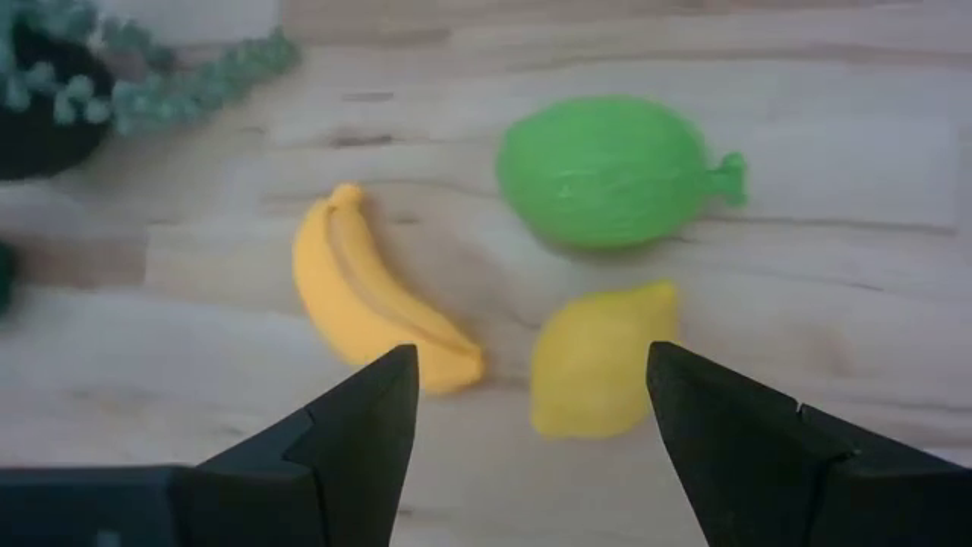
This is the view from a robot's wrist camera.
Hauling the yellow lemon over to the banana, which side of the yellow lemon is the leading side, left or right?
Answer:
left
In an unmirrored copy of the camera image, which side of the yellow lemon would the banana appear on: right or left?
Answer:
left
